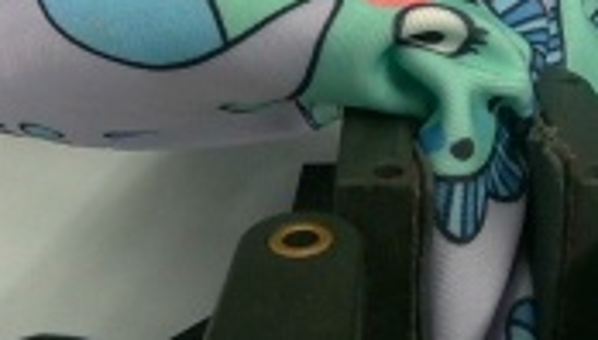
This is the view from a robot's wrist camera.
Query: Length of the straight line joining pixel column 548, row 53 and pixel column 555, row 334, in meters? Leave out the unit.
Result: 0.04
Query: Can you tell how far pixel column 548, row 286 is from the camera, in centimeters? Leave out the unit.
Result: 8
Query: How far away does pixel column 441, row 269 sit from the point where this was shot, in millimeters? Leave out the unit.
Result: 87
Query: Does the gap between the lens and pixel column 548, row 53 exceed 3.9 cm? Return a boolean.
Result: True
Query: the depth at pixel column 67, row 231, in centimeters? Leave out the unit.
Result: 22
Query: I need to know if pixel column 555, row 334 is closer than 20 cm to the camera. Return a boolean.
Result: True
